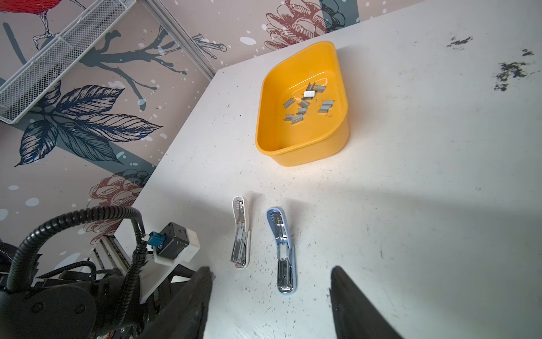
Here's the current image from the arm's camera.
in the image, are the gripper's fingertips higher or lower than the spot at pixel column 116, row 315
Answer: Higher
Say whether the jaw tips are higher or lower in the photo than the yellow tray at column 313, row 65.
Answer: Lower
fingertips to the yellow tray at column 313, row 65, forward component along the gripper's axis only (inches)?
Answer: 16.2 inches
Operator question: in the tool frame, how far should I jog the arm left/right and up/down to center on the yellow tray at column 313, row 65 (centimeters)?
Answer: Right: 10.2 centimeters, up: 8.5 centimeters
